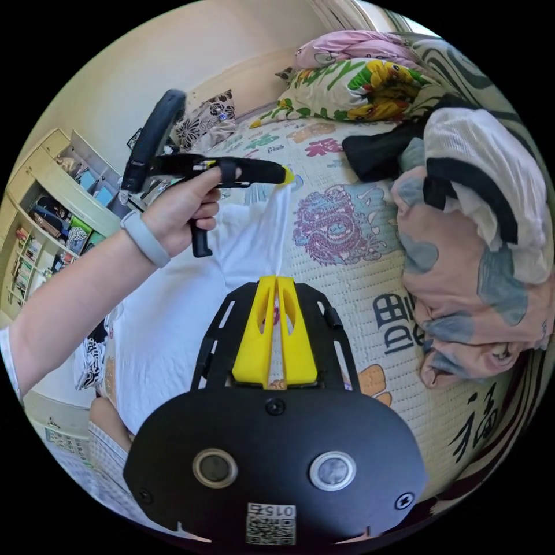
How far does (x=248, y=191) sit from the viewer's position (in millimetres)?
360

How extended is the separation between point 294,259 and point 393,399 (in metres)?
0.219

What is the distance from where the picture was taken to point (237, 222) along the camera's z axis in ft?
1.036

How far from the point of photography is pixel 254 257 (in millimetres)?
261

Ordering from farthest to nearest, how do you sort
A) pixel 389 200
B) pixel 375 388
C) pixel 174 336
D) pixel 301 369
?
pixel 174 336 → pixel 389 200 → pixel 375 388 → pixel 301 369

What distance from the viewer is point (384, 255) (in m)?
0.187

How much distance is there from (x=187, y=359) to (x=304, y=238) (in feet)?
0.904

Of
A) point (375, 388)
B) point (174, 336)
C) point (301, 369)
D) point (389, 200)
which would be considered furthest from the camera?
point (174, 336)

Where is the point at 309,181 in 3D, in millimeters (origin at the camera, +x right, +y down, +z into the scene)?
(70, -205, 298)

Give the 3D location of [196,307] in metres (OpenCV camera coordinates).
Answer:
(-0.140, 0.048, 0.267)

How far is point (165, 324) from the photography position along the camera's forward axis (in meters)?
0.287

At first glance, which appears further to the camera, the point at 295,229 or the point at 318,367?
the point at 295,229

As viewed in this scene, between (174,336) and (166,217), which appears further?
(174,336)

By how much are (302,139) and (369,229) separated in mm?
453

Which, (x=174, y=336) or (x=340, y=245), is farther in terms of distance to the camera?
(x=174, y=336)

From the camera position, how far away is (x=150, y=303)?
1.123 feet

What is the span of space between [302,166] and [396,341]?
1.294 feet

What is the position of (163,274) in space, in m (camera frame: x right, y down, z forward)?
(-0.290, -0.016, 0.361)

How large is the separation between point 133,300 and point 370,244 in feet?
2.076

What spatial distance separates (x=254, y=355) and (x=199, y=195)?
0.531 ft

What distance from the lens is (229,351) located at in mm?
67

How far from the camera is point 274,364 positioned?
182mm

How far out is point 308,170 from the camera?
31.6 cm
